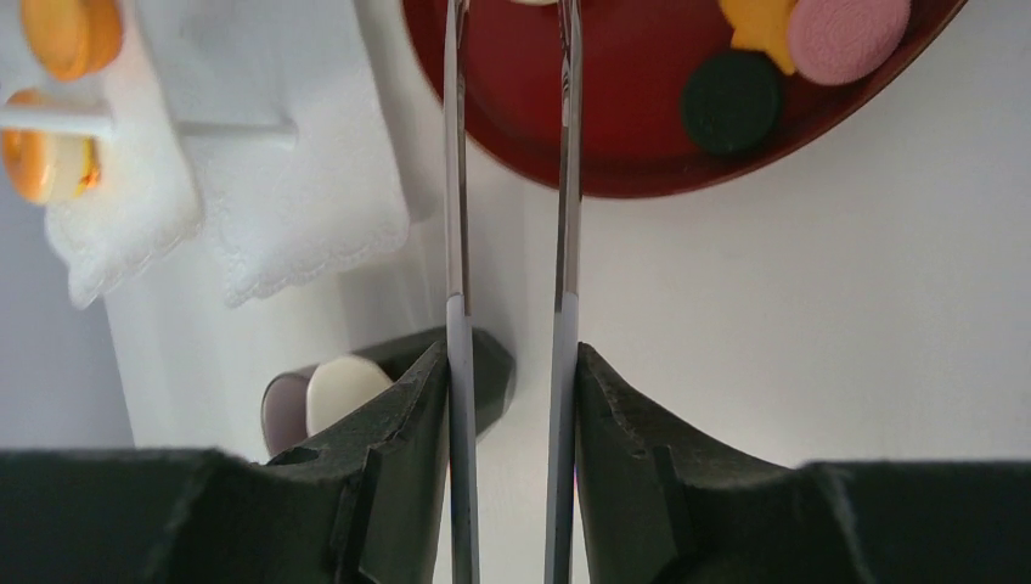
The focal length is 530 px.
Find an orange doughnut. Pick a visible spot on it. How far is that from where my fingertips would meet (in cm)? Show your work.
Where the fingertips would meet: at (514, 351), depth ≈ 14.9 cm
Orange doughnut: at (51, 167), depth ≈ 30.8 cm
Forward = object depth - fingertip depth = 30.8 - 14.9 = 15.9 cm
Right of the fingertips ≈ -27.7 cm
Down from the fingertips ≈ -9.1 cm
Straight-line distance = √(forward² + right² + down²) = √(15.9² + (-27.7)² + (-9.1)²) = 33.2 cm
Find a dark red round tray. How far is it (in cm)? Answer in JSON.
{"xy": [649, 37], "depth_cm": 26.9}
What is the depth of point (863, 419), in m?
0.249
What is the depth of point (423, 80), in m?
0.352
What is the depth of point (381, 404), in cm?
9.7
